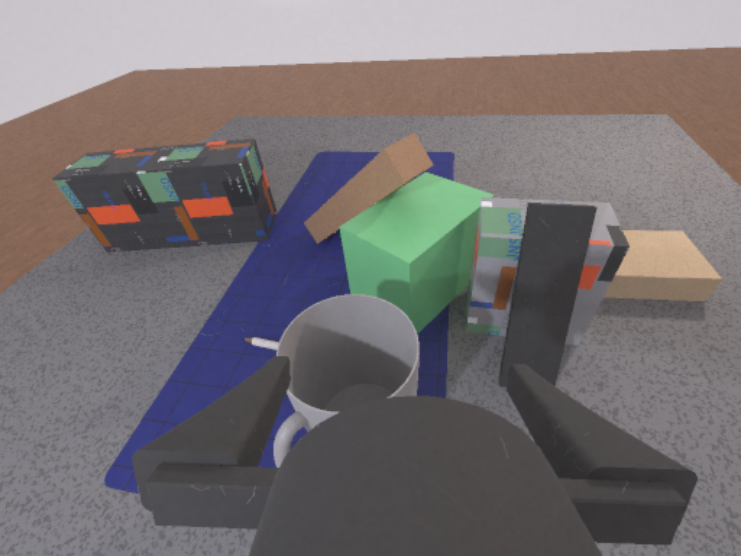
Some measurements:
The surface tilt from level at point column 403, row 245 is 0°.
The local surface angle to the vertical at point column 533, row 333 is 23°.
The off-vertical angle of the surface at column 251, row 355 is 90°.
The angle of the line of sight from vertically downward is 47°.
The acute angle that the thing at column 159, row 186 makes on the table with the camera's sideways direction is 1°.
